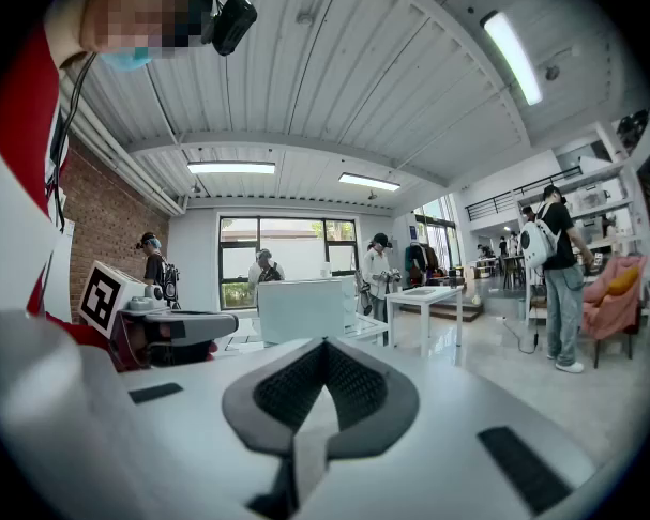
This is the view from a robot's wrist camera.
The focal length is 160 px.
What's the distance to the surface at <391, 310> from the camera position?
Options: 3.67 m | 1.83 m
1.83 m

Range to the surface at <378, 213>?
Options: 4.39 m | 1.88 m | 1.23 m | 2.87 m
4.39 m

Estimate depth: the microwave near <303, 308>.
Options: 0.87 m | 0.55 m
0.55 m

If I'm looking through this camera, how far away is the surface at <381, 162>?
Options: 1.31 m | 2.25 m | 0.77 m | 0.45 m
2.25 m

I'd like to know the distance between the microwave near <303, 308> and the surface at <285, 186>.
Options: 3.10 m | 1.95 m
3.10 m

